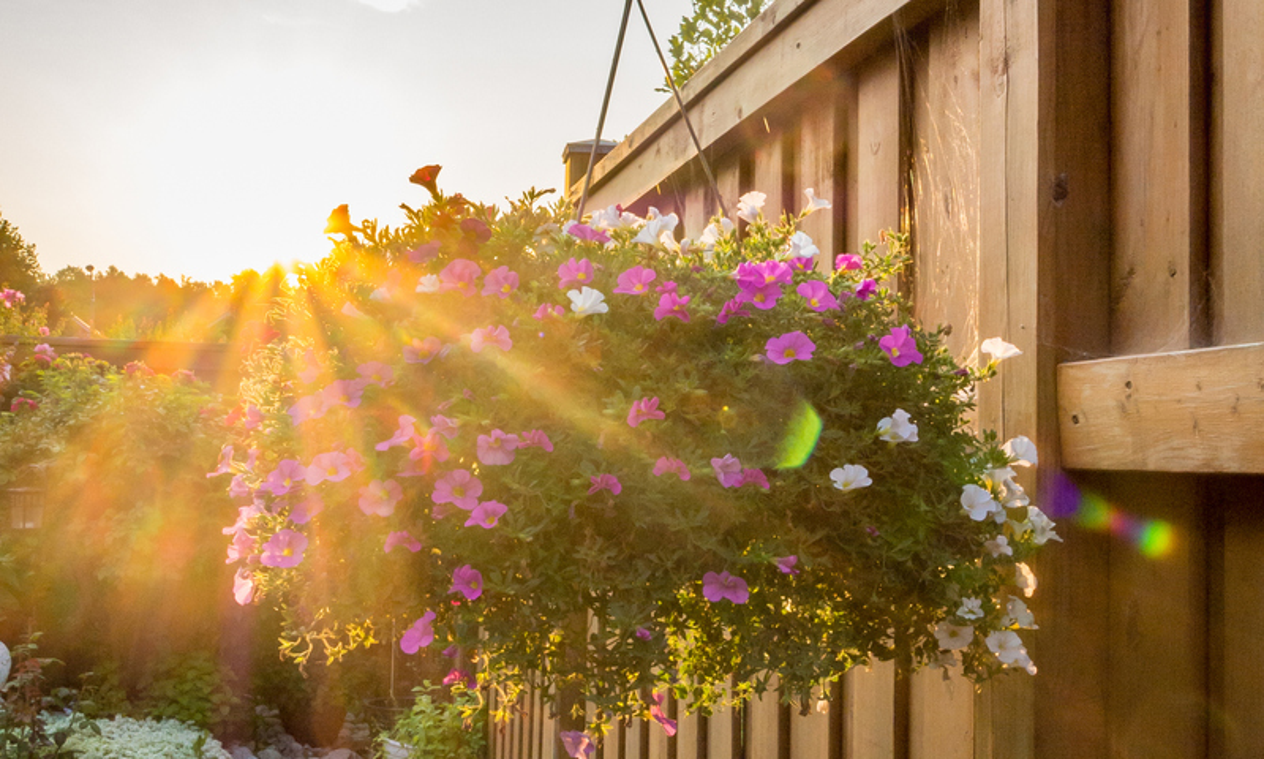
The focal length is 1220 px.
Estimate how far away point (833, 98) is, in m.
1.283
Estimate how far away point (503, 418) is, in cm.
94.5
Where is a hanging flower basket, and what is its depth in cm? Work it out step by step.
Pixel: (623, 457)
Opposite edges: (237, 413), (1046, 521)
Size in pixels = sqrt((1046 - 237)**2 + (521 - 413)**2) = 816 px
True size ~ 65.0 cm
Distance = focal length * true size / size in pixels = 1220 * 65.0 / 816 = 97.2 cm
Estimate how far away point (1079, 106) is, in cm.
104.1
